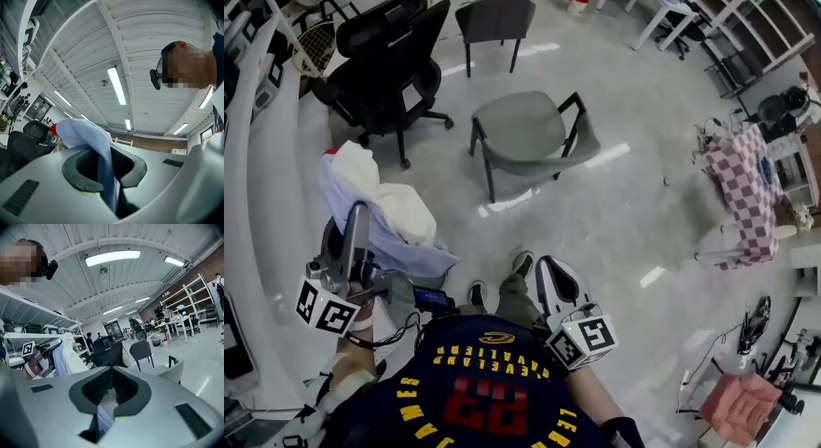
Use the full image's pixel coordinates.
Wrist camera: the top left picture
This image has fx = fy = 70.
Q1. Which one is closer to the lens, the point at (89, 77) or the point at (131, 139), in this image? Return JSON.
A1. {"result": "point at (89, 77)"}

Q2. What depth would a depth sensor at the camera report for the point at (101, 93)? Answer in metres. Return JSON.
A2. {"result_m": 2.56}

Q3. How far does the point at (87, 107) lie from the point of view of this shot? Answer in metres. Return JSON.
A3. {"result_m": 3.91}

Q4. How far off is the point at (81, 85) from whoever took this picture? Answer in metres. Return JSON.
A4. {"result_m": 2.43}

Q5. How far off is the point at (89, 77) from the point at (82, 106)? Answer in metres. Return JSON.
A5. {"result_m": 2.50}

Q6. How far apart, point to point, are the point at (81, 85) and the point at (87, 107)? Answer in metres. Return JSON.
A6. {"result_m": 1.71}

